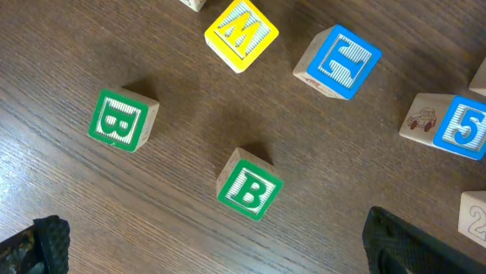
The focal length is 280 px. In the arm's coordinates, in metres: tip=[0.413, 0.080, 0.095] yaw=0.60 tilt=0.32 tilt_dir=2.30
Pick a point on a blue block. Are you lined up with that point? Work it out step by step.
Blue block: pixel (460, 138)
Spot straight below the gripper: (212, 159)
Offset right in the image: about 0.139 m
Offset up in the image: about 0.021 m
Image right, in the arm's axes = (cos(yaw), sin(yaw)) = (cos(0.60), sin(0.60)) = (0.825, 0.565)
Image up, in the arm's axes = (-sin(yaw), cos(yaw)) = (-0.565, 0.825)
Move = offset right * image right + offset up * image up = 0.139 * (0.825, 0.565) + 0.021 * (-0.565, 0.825) = (0.103, 0.096) m
Goal = tip + move = (0.413, 0.080) + (0.103, 0.096) = (0.516, 0.176) m
Length of the move = sqrt(0.103^2 + 0.096^2) = 0.141 m
Lined up (within 0.02 m)? 0.141 >= 0.02, so no
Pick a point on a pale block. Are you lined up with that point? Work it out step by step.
Pale block: pixel (473, 199)
Spot straight below the gripper: (212, 159)
Offset right in the image: about 0.173 m
Offset up in the image: about -0.022 m
Image right, in the arm's axes = (cos(yaw), sin(yaw)) = (cos(0.60), sin(0.60)) = (0.825, 0.565)
Image up, in the arm's axes = (-sin(yaw), cos(yaw)) = (-0.565, 0.825)
Move = offset right * image right + offset up * image up = 0.173 * (0.825, 0.565) + (-0.022) * (-0.565, 0.825) = (0.155, 0.080) m
Goal = tip + move = (0.413, 0.080) + (0.155, 0.080) = (0.568, 0.160) m
Length of the move = sqrt(0.155^2 + 0.080^2) = 0.174 m
Lined up (within 0.02 m)? 0.174 >= 0.02, so no
